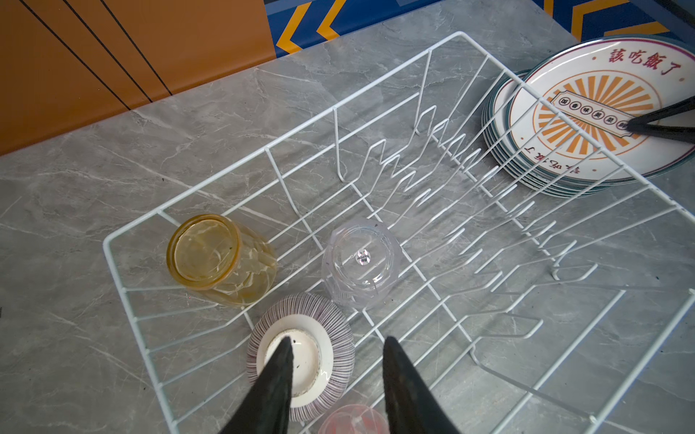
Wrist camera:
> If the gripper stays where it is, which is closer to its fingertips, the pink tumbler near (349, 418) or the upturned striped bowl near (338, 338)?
upturned striped bowl
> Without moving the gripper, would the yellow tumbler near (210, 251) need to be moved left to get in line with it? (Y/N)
N
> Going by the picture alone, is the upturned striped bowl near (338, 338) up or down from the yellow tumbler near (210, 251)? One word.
down
